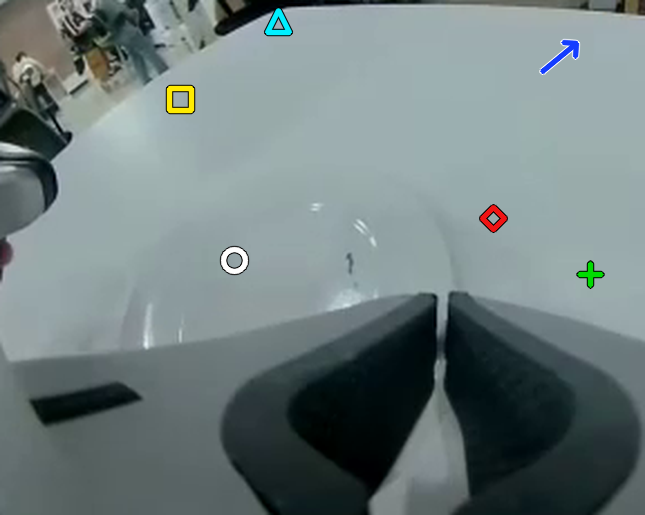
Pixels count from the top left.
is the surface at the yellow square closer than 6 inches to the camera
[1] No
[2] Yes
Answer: 1
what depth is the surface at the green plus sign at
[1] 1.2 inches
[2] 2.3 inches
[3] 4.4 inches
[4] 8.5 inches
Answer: 3
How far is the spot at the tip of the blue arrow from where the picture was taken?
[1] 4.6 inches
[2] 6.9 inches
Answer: 2
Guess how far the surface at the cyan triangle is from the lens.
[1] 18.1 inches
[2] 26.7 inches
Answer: 1
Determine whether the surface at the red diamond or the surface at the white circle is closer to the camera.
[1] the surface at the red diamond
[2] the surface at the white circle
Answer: 1
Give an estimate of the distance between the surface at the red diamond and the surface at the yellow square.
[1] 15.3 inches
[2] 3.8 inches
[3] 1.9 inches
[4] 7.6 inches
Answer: 1
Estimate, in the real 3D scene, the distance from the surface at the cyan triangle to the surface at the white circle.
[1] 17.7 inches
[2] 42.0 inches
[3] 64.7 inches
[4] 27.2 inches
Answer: 1
